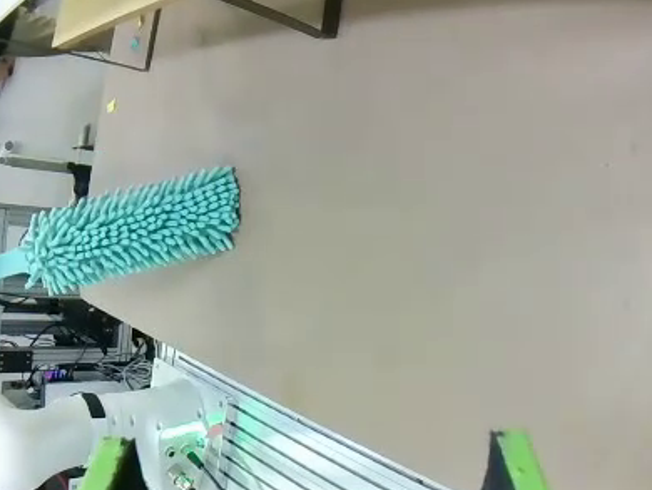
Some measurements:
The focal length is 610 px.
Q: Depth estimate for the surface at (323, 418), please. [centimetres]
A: Approximately 58.3 cm.
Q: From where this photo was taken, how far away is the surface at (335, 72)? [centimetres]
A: It's 60.6 cm away.
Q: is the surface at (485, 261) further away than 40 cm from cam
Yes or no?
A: yes
